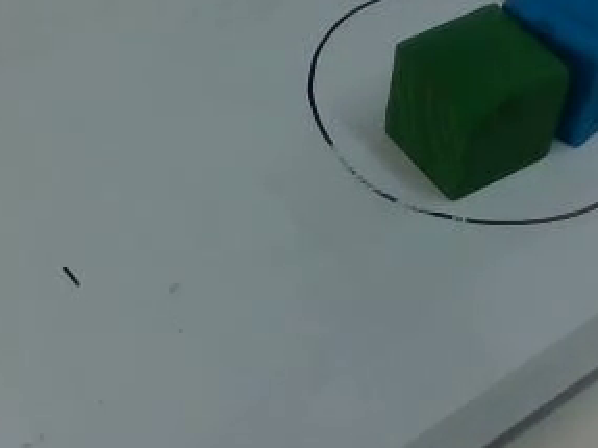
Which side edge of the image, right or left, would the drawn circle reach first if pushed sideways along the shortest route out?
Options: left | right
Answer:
right
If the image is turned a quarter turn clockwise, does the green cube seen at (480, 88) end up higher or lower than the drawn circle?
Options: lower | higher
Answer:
higher
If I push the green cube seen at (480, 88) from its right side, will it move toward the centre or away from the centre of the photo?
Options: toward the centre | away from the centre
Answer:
toward the centre
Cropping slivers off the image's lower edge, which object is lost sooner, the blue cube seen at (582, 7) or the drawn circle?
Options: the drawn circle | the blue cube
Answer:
the drawn circle
